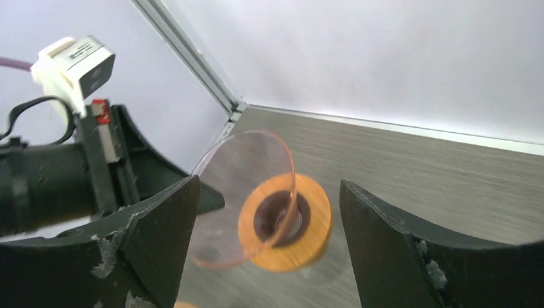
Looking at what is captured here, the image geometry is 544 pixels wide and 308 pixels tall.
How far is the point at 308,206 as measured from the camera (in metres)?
0.271

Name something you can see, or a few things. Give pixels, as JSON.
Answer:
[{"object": "dripper", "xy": [282, 221]}]

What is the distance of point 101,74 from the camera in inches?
8.61

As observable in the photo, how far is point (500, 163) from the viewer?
35.2 cm

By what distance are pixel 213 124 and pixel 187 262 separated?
0.319m

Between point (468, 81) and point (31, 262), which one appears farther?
point (468, 81)

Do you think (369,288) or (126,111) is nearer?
(369,288)

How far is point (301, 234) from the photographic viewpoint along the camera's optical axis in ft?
0.849

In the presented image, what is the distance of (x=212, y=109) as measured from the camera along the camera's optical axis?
2.140ft

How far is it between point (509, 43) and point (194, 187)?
332 mm

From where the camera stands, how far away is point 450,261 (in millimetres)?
57

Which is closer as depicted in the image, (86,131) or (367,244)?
(367,244)

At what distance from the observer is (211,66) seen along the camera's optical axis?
1.930 ft

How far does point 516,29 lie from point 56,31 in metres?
0.564

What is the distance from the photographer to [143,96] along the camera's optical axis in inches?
20.39

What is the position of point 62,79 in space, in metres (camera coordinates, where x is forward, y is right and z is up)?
(0.202, -0.155, 0.056)

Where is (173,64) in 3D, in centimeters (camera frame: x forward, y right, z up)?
(55.0, -19.9, 18.0)

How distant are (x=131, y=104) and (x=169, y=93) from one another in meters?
0.080
